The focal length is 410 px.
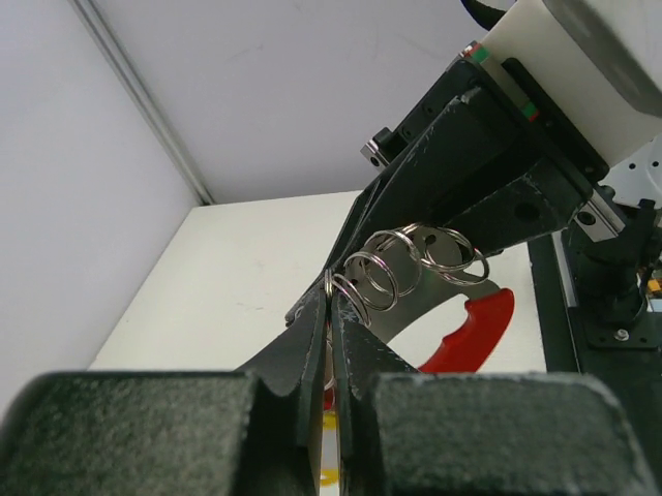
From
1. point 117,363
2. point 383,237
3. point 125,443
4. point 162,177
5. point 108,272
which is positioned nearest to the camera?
point 125,443

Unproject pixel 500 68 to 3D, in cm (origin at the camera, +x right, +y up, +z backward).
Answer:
(5.1, 5.7, -12.4)

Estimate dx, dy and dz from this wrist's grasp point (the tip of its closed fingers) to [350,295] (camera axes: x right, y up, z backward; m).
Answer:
(0.008, 0.001, -0.011)

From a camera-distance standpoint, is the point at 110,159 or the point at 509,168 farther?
the point at 110,159

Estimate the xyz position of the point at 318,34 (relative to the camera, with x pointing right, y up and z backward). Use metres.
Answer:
(-0.026, 0.365, -0.669)

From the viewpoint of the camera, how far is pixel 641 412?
40.6cm

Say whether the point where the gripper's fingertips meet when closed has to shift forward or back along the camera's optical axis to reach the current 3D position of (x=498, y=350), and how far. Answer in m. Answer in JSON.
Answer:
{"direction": "forward", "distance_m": 0.351}

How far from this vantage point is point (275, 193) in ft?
3.077

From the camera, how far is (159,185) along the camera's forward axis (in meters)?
0.874

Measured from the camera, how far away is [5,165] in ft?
1.921

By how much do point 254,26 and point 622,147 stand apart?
70.1cm

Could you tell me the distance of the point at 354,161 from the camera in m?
0.830

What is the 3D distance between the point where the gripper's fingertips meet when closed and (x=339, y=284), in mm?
14

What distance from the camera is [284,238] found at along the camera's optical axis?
2.529 ft

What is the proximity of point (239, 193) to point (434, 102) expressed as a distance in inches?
33.75

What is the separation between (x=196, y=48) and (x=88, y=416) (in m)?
0.837

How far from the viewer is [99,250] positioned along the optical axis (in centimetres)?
72.7

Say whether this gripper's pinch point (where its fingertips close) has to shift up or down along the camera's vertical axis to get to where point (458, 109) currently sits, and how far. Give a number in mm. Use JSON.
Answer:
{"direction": "up", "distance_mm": 63}

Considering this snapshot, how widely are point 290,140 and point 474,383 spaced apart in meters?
0.836

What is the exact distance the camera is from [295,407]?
45 mm

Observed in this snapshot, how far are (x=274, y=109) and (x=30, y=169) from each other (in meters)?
0.419

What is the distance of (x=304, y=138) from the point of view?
81.9cm

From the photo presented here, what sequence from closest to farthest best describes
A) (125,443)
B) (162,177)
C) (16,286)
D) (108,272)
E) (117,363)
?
(125,443) → (16,286) → (117,363) → (108,272) → (162,177)

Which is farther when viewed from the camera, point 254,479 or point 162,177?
point 162,177

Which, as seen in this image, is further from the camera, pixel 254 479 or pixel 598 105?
pixel 598 105

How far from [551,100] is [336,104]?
67.2 centimetres

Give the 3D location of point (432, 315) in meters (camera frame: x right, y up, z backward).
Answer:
(0.137, -0.085, -0.561)
